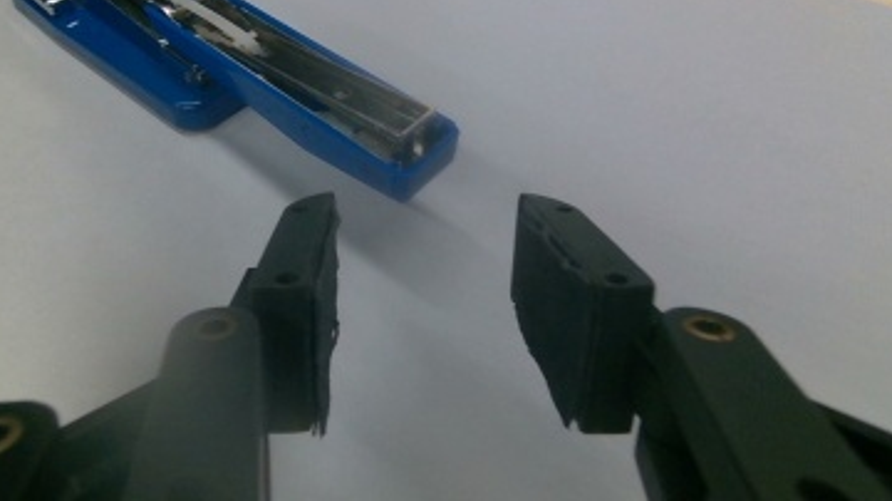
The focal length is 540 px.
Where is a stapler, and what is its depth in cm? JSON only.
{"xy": [263, 65], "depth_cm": 15.8}
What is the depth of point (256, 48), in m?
0.16
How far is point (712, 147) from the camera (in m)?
0.19
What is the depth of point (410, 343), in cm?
14.2
